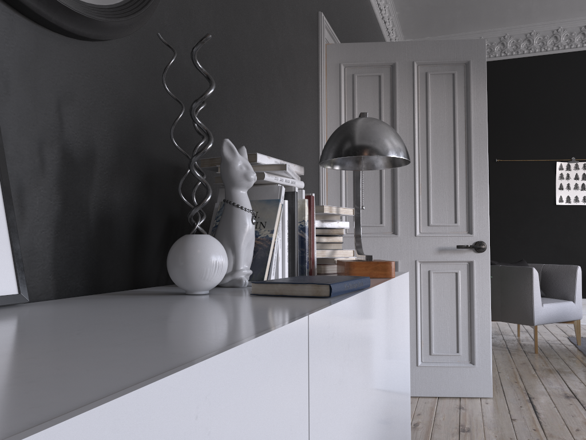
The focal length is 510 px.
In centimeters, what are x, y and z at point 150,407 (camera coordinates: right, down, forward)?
(-11, 13, 38)

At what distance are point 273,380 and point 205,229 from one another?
1.25 metres

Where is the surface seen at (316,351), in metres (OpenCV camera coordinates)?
(0.04, 0.19, 0.81)

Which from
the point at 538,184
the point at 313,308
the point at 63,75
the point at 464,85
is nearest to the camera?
the point at 313,308

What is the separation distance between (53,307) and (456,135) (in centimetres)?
302

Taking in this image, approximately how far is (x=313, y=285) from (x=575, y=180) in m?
6.61

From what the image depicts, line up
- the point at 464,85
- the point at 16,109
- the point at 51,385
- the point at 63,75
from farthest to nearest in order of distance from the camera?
1. the point at 464,85
2. the point at 63,75
3. the point at 16,109
4. the point at 51,385

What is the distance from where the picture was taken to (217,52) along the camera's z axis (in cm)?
194

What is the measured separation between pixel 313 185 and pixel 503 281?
9.08ft

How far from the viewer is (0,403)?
341 millimetres

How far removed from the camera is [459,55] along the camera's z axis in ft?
11.2

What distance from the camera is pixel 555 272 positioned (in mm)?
5231

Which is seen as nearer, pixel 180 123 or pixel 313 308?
pixel 313 308

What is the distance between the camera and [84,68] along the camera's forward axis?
125 centimetres

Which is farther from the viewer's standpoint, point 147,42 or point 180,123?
point 180,123

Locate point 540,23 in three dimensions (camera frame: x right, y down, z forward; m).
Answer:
(3.23, -2.70, 6.62)

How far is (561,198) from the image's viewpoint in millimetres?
6580

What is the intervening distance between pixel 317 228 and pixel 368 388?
914 millimetres

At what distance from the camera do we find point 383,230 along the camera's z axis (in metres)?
3.41

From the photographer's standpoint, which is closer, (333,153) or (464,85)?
(333,153)

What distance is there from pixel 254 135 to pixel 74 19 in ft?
3.80

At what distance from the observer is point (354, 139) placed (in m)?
1.70

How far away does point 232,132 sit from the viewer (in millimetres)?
2050
